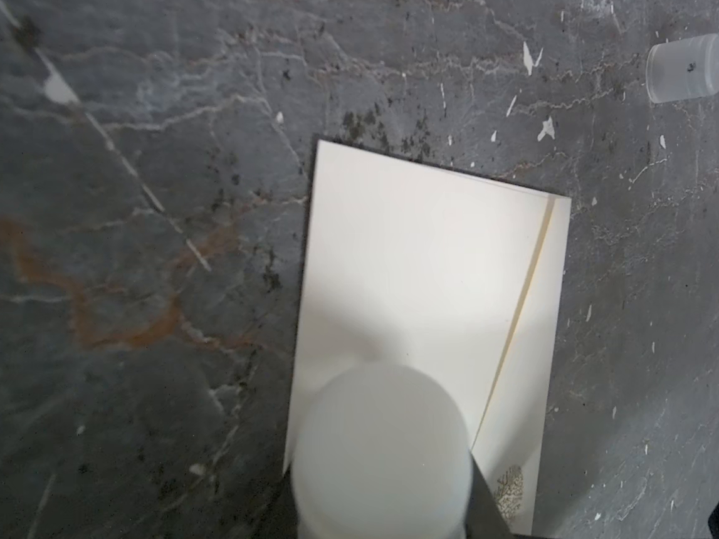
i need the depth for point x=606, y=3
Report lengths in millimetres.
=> 155 millimetres
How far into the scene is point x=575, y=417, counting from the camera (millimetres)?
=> 183 millimetres
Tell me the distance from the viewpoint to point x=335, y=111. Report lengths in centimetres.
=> 9.3 centimetres
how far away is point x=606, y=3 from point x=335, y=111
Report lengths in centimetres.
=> 13.9 centimetres
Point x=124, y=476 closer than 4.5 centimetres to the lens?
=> no
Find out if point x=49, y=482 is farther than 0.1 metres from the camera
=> no
